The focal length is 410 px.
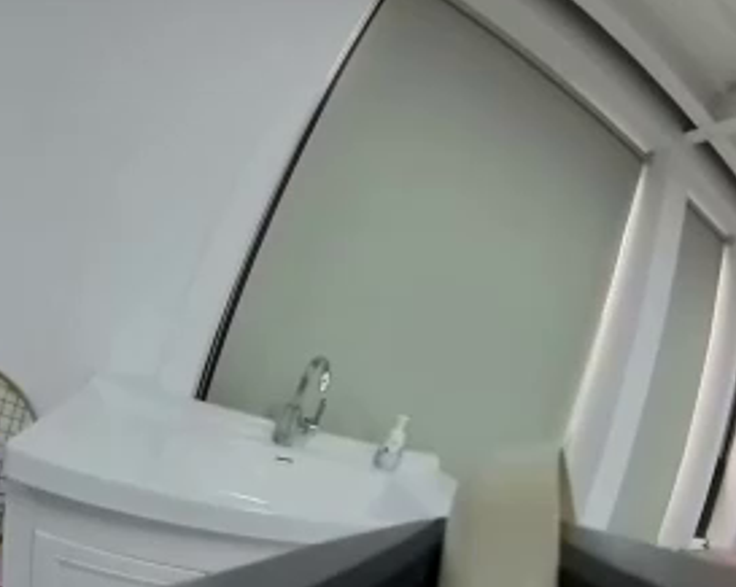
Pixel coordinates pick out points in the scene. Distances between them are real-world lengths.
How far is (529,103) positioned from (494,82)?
190 millimetres

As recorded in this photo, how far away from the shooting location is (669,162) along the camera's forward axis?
5.464 feet

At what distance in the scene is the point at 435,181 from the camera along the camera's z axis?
144.2cm

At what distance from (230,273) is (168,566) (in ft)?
2.290

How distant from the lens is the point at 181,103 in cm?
105.2

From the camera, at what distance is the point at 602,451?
4.767 ft

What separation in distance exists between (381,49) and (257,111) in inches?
23.69

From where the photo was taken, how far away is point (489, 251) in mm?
1495

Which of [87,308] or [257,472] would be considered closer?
[257,472]

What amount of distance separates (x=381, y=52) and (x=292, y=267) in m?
0.857

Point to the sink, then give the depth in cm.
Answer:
(176, 445), 79.0 cm

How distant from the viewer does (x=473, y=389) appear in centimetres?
144.9

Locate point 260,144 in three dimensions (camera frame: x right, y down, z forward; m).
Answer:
(-0.303, -0.409, 1.109)

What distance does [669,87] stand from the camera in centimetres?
147.0

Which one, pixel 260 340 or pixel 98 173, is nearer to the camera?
pixel 98 173

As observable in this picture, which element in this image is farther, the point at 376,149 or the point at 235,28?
the point at 376,149

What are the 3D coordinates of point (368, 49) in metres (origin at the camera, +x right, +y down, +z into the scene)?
(-0.029, -0.887, 1.389)

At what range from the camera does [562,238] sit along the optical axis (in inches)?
63.42
